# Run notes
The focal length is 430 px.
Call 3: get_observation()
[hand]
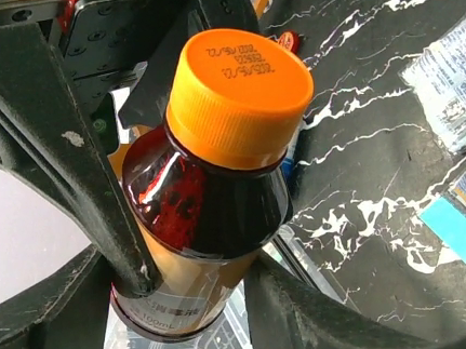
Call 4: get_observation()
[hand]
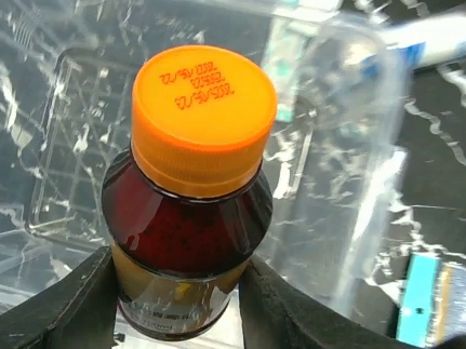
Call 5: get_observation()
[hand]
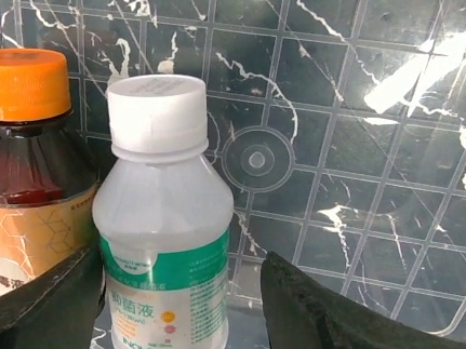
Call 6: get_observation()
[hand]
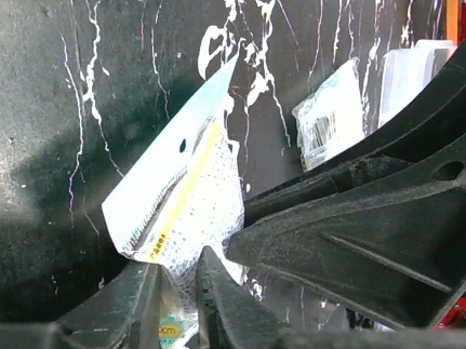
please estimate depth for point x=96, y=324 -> 3.0 inches
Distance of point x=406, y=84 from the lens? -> 14.0 inches
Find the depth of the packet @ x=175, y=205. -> 5.3 inches
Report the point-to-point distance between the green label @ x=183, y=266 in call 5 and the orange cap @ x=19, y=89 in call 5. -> 2.7 inches
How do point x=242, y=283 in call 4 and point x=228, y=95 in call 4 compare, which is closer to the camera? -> point x=228, y=95 in call 4
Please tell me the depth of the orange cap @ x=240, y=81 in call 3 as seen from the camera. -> 3.4 inches
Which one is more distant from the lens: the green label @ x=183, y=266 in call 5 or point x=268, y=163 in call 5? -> point x=268, y=163 in call 5
